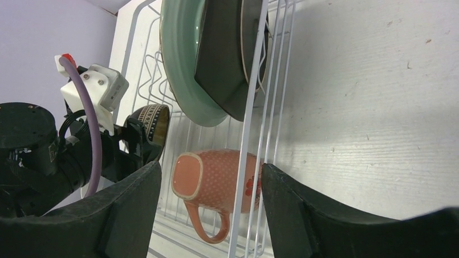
[request] Would the hand remain short of the pale teal plate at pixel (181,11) following a 9.5 centimetres forward move along its axis?
[reply] yes
[request] Is the pale teal plate positioned to the left or right of the gripper in this frame?
[reply] left
